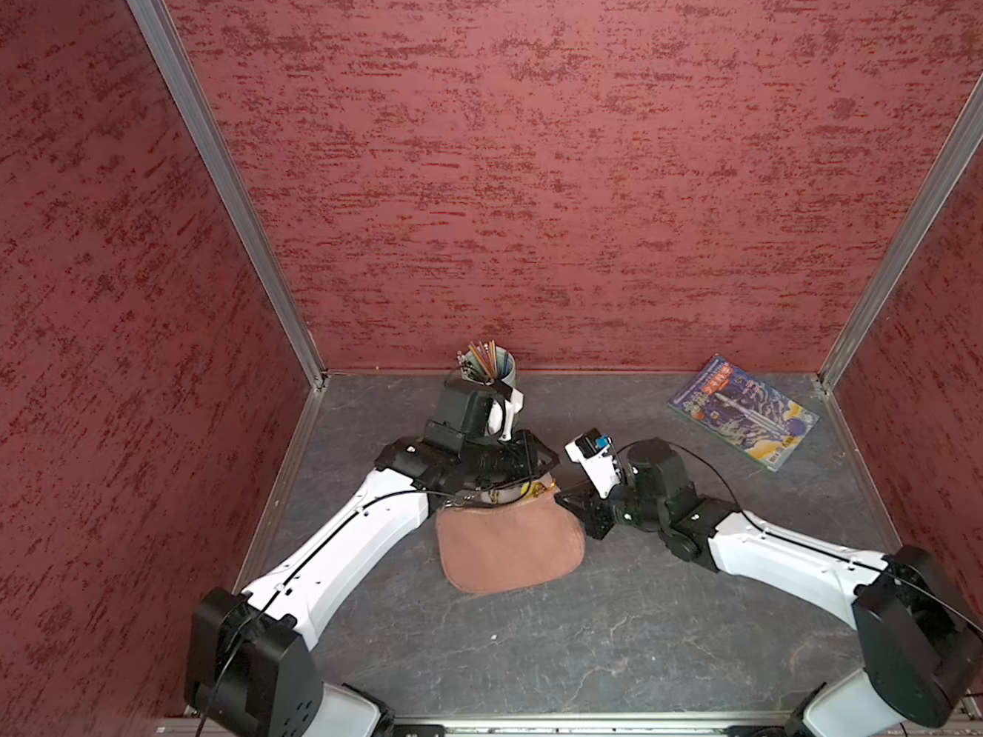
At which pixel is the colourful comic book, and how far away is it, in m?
(719, 396), 1.186 m
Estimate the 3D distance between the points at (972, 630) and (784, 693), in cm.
40.9
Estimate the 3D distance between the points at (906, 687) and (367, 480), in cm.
52.7
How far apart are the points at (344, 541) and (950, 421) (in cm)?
96.4
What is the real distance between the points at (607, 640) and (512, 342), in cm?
65.1
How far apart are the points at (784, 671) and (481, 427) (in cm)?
61.8
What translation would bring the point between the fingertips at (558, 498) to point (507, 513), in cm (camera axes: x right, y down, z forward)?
-8.3, 3.0, 3.2
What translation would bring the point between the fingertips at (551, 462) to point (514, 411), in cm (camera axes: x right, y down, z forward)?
-5.2, -7.5, -4.6
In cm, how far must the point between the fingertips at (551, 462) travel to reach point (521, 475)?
10.6
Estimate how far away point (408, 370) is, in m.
1.263
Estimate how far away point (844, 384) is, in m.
1.228
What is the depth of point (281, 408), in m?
1.127
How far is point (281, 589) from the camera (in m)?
0.444
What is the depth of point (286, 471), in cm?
112.0
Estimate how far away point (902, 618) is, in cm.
44.8
